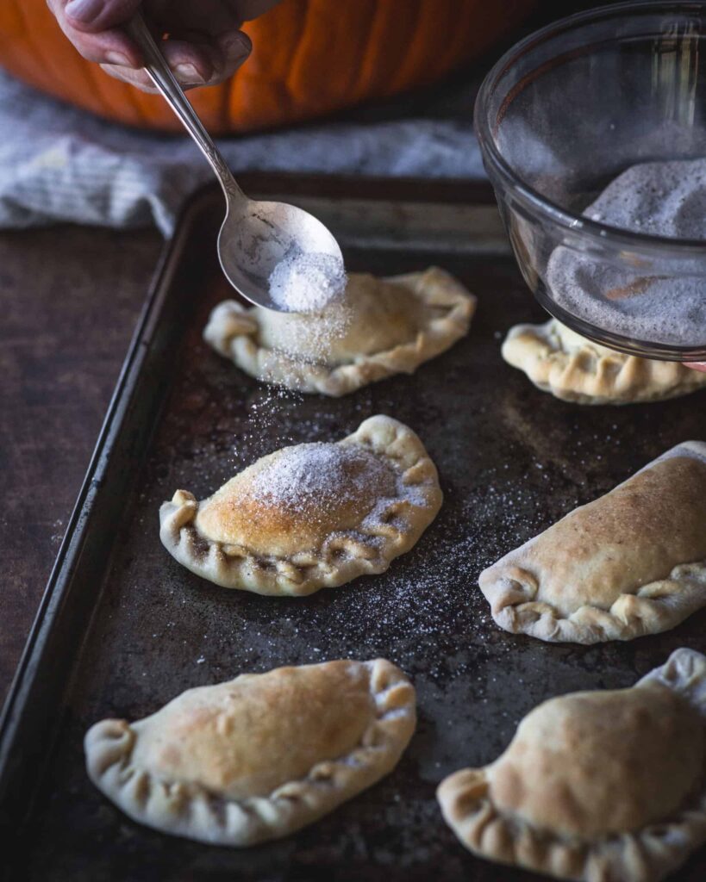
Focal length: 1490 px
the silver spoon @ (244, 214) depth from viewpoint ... 57.5 centimetres.
